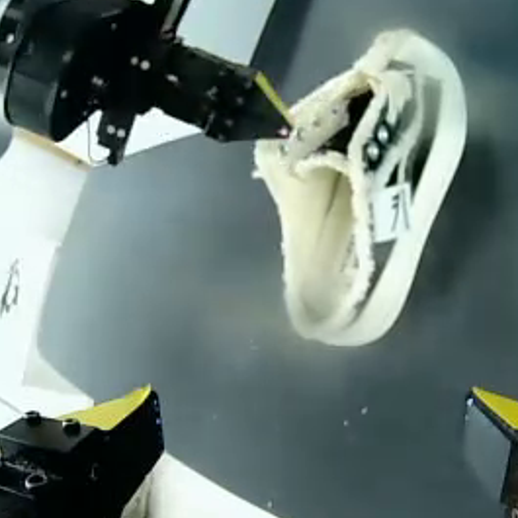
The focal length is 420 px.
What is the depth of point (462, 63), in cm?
33.2
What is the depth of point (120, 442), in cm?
8.2
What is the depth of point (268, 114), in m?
0.229
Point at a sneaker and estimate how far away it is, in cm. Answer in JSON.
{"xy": [358, 180], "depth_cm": 24.2}
